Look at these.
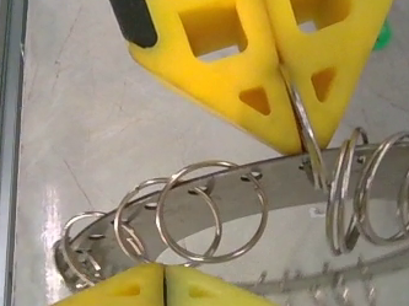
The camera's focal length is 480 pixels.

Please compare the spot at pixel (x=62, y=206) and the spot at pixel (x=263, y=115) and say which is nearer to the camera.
The spot at pixel (x=263, y=115).

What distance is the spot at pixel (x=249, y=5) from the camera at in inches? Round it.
Approximately 3 inches.

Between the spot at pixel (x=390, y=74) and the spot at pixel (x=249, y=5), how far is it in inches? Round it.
Approximately 9 inches.

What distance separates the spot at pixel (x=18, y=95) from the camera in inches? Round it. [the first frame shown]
Approximately 12 inches.

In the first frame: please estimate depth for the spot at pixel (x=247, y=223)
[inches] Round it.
Approximately 10 inches.

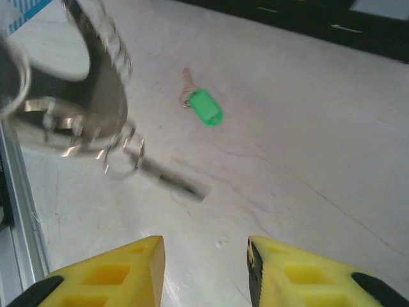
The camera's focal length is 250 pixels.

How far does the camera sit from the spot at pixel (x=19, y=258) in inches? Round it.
Approximately 11 inches.

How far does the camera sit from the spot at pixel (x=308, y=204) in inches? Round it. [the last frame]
Approximately 8 inches.

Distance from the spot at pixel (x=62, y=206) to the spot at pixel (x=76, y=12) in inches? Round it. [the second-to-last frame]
Approximately 6 inches.

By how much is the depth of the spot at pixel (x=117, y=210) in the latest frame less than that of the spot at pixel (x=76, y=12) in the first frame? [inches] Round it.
3 inches.

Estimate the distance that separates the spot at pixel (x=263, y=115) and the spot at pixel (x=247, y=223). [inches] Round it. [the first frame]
Approximately 7 inches.

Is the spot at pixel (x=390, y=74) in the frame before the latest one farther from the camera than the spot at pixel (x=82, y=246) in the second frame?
Yes.

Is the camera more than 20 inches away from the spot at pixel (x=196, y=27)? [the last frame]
No.

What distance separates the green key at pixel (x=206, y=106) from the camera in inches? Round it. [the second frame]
Approximately 10 inches.

